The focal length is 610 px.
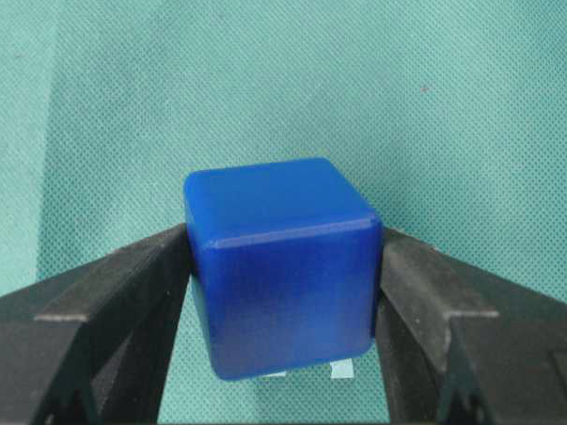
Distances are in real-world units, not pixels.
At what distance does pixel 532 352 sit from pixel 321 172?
0.07 m

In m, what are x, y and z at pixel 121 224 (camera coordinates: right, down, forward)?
(-0.054, 0.004, 0.206)

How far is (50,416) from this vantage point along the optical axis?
8.0cm

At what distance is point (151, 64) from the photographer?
0.21m

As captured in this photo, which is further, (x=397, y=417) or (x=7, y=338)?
(x=397, y=417)

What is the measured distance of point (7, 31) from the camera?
0.21m

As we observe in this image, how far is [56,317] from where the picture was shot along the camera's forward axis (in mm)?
90

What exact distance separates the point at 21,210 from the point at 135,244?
3.66 inches

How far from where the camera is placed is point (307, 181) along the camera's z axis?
138 millimetres

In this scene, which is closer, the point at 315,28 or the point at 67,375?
the point at 67,375

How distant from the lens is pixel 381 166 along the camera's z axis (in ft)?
0.68

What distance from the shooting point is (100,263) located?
118 mm

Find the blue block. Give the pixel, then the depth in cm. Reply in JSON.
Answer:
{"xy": [280, 264], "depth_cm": 12.0}

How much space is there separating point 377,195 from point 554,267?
2.49 inches

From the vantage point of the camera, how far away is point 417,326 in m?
0.11

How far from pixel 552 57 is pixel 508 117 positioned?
1.06 inches

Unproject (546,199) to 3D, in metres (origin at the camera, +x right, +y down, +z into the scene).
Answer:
(0.089, -0.004, 0.207)

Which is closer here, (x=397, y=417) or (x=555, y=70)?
(x=397, y=417)
